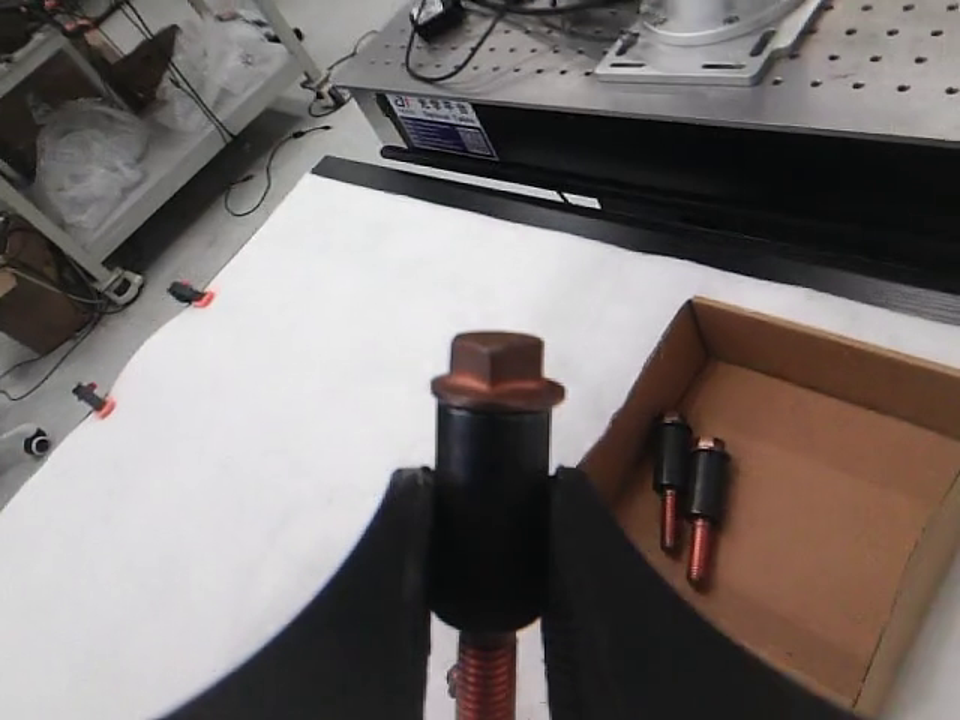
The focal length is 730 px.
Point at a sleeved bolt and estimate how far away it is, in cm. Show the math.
Pixel: (495, 369)
Edge pixels: (434, 525), (548, 526)
Size in pixels = sqrt((548 - 434)^2 + (526 - 525)^2) = 114 px
Actual size ≈ 1.7 cm
Depth = focal length * actual size / size in pixels = 730 * 1.7 / 114 = 10.9 cm
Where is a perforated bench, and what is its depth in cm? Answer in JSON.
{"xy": [842, 68], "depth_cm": 44.3}
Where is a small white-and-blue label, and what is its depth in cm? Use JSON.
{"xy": [438, 117], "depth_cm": 67.1}
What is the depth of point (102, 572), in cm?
53.0
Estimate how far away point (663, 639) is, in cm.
7.7
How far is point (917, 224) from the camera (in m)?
0.419
